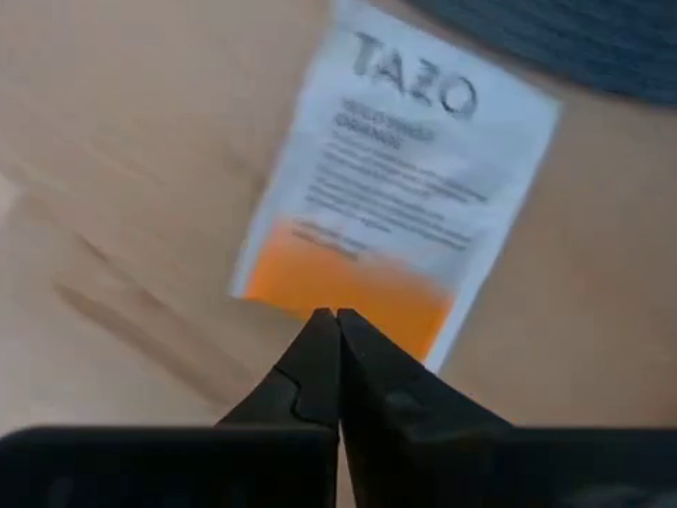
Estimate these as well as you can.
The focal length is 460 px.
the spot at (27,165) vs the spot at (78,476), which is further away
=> the spot at (27,165)
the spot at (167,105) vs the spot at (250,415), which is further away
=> the spot at (167,105)
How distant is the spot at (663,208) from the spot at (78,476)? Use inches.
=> 6.1 inches
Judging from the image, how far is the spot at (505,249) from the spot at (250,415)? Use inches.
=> 3.9 inches
